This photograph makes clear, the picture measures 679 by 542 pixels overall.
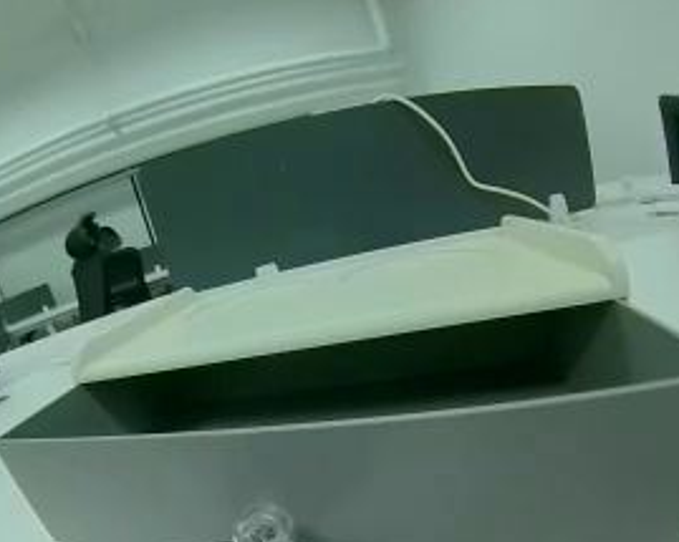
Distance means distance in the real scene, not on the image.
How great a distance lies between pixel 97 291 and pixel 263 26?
3002mm

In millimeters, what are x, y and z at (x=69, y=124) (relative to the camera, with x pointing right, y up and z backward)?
(-2264, 1416, -2825)

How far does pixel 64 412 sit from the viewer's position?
0.128m

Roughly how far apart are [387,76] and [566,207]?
3445 millimetres

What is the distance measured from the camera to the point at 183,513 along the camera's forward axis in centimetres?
9.8

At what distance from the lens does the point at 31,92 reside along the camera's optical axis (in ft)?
8.799

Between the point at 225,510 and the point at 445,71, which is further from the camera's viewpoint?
the point at 445,71

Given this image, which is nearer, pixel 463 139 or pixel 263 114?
pixel 463 139

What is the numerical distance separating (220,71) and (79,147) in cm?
137.2

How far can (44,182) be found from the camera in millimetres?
2898

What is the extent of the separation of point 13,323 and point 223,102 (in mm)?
2726

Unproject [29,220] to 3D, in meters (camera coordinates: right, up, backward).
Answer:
(-3.003, 0.663, -3.055)

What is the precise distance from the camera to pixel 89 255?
4.515 ft

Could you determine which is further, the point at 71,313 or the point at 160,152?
the point at 160,152

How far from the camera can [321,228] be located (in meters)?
0.586

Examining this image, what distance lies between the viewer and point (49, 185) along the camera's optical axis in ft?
9.706

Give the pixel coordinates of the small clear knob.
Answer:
[263, 540]

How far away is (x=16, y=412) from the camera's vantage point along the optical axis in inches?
13.37
